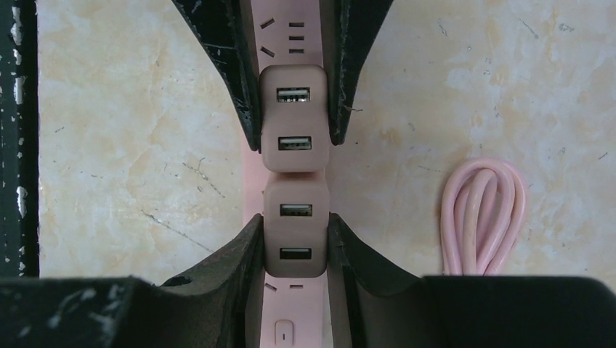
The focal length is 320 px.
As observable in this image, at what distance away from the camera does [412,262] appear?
0.702 ft

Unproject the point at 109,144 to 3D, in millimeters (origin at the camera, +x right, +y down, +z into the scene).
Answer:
(-117, -19, 184)

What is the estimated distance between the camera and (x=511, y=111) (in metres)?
0.203

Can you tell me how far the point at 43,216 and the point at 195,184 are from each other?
0.093 meters

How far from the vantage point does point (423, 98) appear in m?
0.196

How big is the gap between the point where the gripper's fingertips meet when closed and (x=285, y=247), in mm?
28

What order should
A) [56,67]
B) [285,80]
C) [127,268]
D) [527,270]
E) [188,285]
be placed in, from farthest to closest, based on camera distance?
[527,270] → [127,268] → [56,67] → [285,80] → [188,285]

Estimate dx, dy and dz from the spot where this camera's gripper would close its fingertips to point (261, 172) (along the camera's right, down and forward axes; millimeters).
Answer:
(-25, -22, 45)

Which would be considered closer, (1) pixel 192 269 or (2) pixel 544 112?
(1) pixel 192 269

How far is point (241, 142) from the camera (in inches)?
7.51

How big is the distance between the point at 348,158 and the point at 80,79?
0.533ft

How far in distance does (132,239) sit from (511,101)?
0.842 feet

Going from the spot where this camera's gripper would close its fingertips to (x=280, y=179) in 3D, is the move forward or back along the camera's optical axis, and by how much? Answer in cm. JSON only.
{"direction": "back", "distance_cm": 2.4}

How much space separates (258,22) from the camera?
15.8 centimetres

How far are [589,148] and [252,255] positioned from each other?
0.802 ft

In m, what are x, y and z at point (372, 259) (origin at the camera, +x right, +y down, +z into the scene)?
(0.018, 0.024, 0.090)

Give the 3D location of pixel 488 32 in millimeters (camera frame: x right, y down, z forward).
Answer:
(112, -90, 193)

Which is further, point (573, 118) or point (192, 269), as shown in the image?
point (573, 118)

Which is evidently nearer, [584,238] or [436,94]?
[436,94]

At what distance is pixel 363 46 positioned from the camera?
0.090 m

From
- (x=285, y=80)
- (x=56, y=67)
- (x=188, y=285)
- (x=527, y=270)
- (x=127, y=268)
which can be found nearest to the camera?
(x=188, y=285)

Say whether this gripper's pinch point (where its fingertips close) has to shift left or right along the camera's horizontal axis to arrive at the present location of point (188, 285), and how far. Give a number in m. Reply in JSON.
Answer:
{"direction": "left", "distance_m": 0.022}

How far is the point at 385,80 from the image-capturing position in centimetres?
19.2

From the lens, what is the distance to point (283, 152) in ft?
0.387

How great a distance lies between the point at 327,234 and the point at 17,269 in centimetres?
19.8

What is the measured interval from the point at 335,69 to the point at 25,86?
18.4 centimetres

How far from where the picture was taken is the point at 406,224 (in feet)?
0.686
